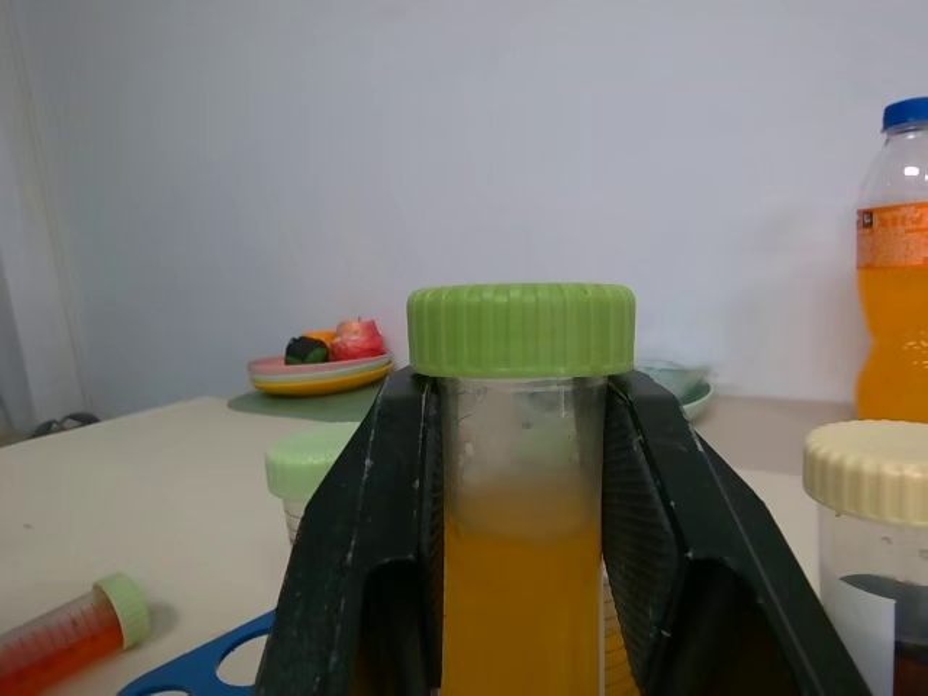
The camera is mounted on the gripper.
Question: Give an estimate of the overall length of the cap at (532,329). [cm] Roughly is fine. Tell me briefly.
Answer: Estimated 3 cm.

Question: What's the camera's distance to the cap at (532,329) in cm? Roughly is fine. Tell me briefly.
Answer: Depth: 7 cm.

